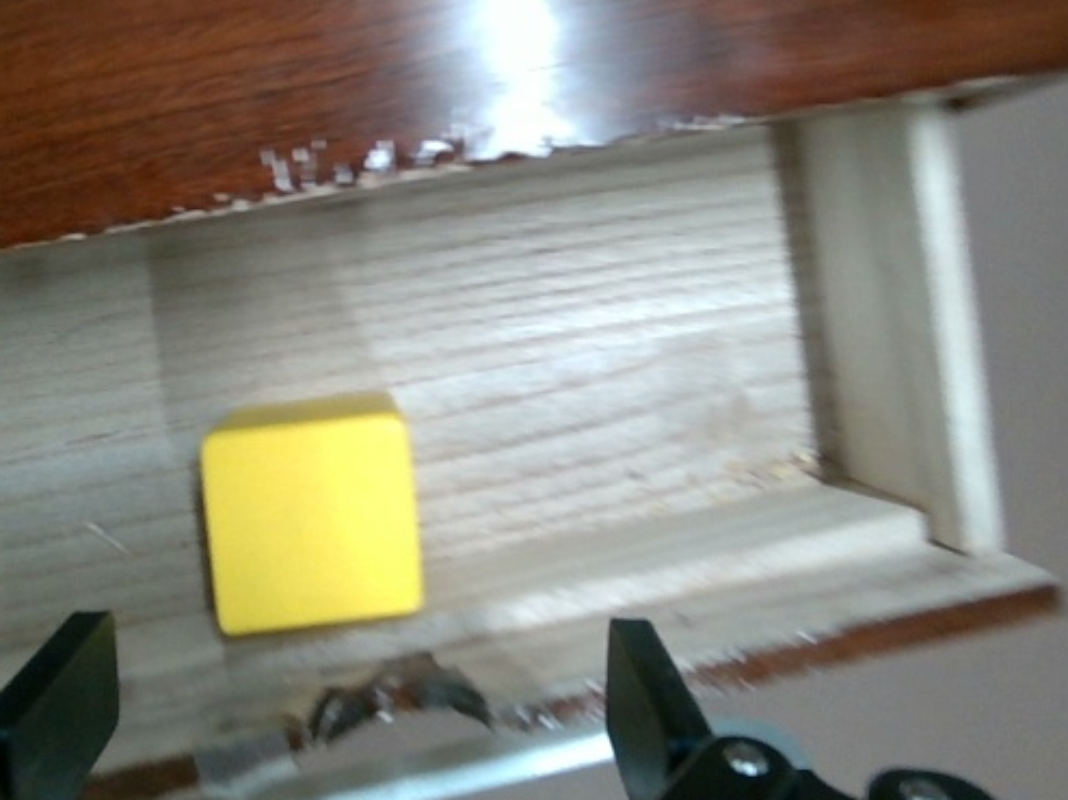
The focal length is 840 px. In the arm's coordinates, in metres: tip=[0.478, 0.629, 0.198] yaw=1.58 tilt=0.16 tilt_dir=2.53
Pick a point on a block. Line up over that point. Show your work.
Block: at (310, 515)
Where the gripper would land: (364, 586)
Gap right in the picture: about -0.013 m
Gap up in the picture: about 0.018 m
Picture right, in the arm's axes = (cos(yaw), sin(yaw)) = (cos(1.58), sin(1.58)) = (-0.009, 1.000)
Picture up, in the arm's axes = (-sin(yaw), cos(yaw)) = (-1.000, -0.009)
Move = gap right * picture right + gap up * picture up = -0.013 * (-0.009, 1.000) + 0.018 * (-1.000, -0.009) = (-0.018, -0.013) m
Target = tip + move = (0.478, 0.629) + (-0.018, -0.013) = (0.460, 0.616) m
Length of the move = sqrt((-0.018)^2 + (-0.013)^2) = 0.022 m
Already lined up (within 0.02 m)? 0.022 >= 0.02, so no
